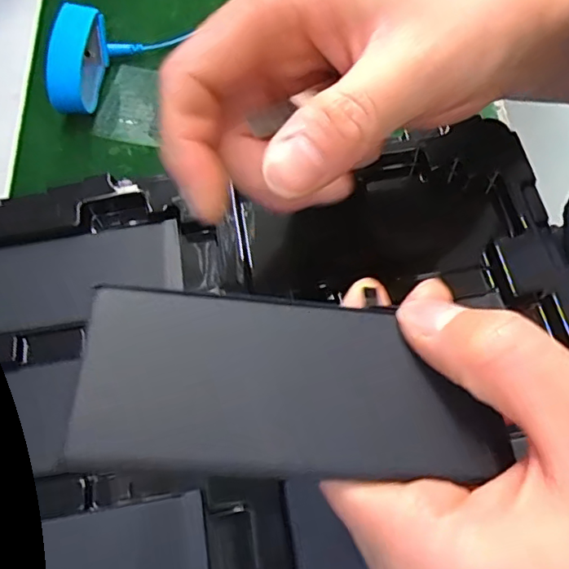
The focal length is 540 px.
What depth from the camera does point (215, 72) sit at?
15.6cm

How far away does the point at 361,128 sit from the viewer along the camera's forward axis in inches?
5.56

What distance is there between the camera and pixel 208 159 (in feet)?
0.519

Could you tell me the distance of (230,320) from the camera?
13.3 centimetres

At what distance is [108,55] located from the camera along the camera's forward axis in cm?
34.5

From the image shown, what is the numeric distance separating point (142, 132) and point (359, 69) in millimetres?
212

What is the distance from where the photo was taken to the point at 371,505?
0.369ft

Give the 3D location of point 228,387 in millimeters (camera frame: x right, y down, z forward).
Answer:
(-13, 24, 125)

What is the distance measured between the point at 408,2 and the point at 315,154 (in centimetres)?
5.5

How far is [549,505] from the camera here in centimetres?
10.6

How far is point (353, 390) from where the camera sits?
0.131 m

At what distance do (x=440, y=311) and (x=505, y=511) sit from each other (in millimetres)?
47

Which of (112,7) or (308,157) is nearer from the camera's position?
(308,157)

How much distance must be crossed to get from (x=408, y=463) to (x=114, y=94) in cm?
30.5

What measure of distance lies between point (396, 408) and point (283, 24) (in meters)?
0.109

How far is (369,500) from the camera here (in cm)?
11.3

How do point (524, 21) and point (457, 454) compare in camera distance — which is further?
point (524, 21)

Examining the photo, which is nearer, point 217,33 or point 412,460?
point 412,460

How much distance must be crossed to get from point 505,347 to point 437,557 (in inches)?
1.74

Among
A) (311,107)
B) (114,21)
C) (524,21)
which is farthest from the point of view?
(114,21)

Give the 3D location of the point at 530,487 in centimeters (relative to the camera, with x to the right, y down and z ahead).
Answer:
(5.1, 4.2, 11.1)

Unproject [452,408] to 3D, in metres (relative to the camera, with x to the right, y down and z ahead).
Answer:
(0.041, 0.030, 0.132)

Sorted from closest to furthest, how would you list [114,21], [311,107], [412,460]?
[412,460] → [311,107] → [114,21]
